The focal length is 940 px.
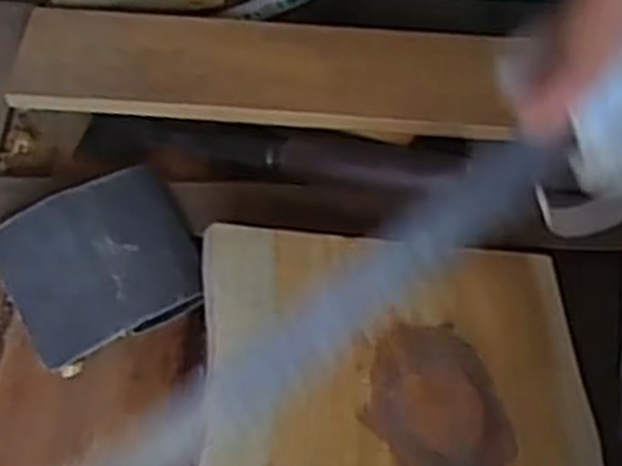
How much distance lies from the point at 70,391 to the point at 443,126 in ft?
0.962

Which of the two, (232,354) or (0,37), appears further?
(0,37)

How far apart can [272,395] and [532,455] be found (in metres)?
0.153

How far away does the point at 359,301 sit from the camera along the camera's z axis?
54.4cm

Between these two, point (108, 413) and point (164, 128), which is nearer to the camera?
point (108, 413)

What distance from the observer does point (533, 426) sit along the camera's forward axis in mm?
540

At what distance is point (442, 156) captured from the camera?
0.617 metres

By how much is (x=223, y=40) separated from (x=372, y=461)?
0.318 meters

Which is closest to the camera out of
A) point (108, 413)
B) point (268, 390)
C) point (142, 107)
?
point (268, 390)

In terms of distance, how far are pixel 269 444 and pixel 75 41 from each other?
0.330 m

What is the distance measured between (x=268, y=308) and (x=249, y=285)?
0.056 ft

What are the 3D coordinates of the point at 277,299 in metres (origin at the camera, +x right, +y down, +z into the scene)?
(-0.019, 0.037, 0.528)

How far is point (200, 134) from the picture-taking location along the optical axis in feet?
2.100

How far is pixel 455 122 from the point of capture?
0.627 metres

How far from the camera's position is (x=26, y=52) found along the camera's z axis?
25.30 inches

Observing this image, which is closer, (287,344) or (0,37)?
(287,344)

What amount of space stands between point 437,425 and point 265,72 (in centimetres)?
26.5

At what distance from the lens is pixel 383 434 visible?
50.0 cm

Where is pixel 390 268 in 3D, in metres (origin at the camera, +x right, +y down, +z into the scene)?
(0.047, 0.021, 0.562)

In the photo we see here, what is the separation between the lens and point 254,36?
2.176 feet

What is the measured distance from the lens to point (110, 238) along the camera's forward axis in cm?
57.2

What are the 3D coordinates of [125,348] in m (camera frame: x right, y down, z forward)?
(-0.112, 0.070, 0.563)

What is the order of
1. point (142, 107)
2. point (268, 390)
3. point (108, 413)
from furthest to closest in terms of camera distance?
point (142, 107) > point (108, 413) > point (268, 390)
